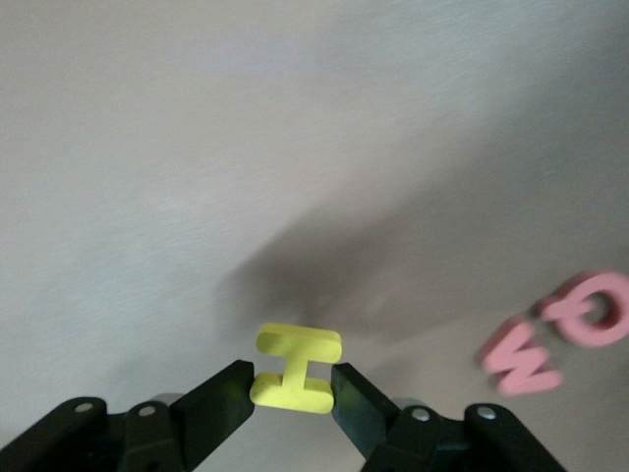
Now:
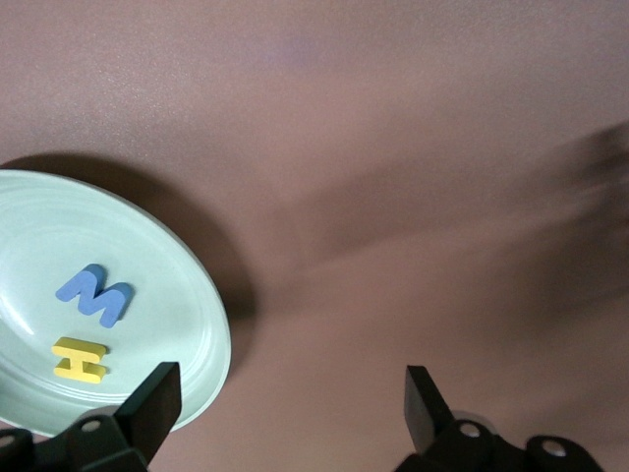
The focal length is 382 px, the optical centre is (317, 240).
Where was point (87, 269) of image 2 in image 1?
out of view
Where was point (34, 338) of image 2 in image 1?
out of view
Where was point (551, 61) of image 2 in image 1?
[254, 255]
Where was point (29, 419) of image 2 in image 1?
out of view
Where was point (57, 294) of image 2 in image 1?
out of view
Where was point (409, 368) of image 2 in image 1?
on the gripper
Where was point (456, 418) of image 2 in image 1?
on the gripper
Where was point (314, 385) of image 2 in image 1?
out of view
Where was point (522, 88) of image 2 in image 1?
[241, 289]
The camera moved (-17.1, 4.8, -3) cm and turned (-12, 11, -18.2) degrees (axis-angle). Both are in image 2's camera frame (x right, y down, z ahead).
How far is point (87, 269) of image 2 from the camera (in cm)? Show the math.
Same point in image 1: out of view, so can't triangulate
Depth by eye ≈ 22.6 cm
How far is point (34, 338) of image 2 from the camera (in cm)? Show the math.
Same point in image 1: out of view, so can't triangulate
Depth by eye ≈ 25.8 cm
